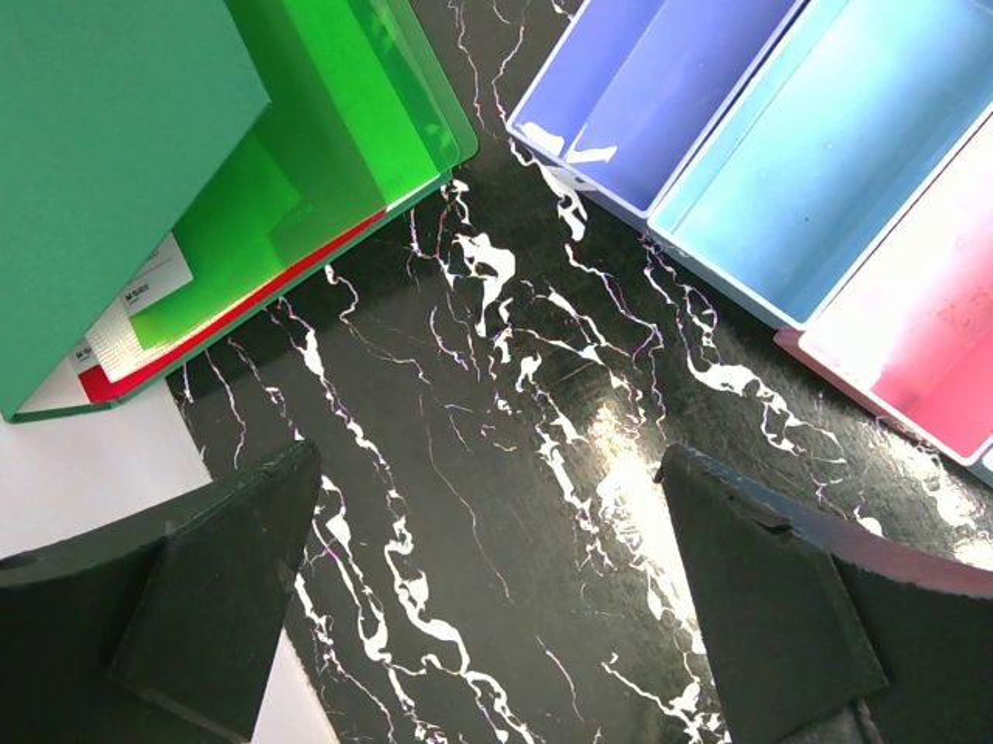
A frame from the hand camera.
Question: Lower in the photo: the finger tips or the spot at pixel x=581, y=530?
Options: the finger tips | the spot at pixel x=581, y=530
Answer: the spot at pixel x=581, y=530

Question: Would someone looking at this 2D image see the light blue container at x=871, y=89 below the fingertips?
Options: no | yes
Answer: no

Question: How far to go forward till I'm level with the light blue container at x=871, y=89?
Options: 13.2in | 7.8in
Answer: 7.8in

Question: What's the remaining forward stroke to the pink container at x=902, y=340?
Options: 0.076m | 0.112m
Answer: 0.112m

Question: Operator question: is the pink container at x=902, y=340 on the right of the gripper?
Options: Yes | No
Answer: Yes

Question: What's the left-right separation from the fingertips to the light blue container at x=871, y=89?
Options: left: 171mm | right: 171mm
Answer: right: 171mm

